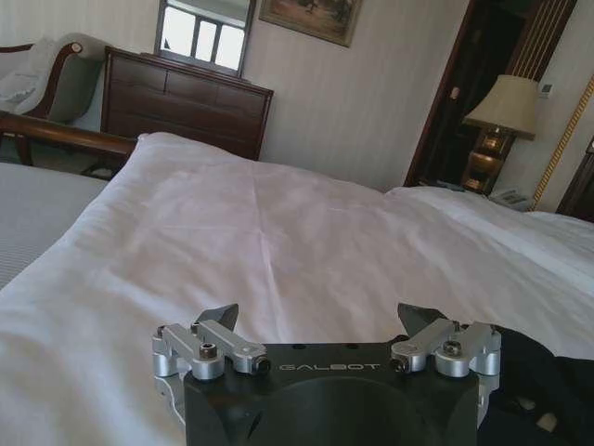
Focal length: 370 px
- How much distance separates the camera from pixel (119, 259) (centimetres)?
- Depth: 47.3 centimetres.
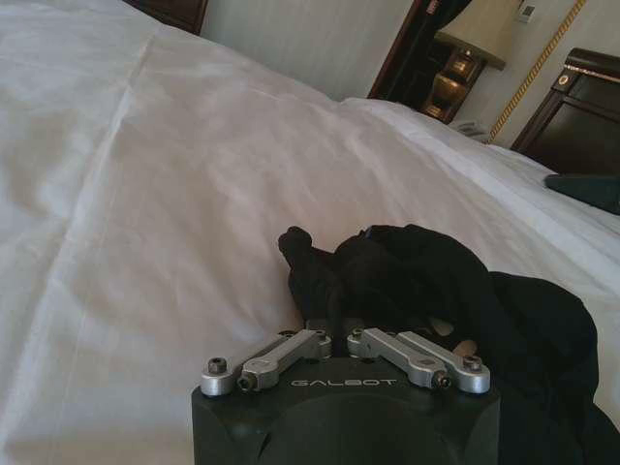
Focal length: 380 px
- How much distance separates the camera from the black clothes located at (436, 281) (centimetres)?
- Depth: 30.5 centimetres.
